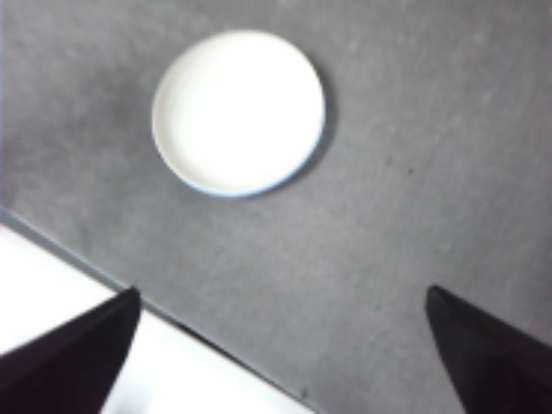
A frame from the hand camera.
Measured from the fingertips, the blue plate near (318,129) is 330 millimeters away.
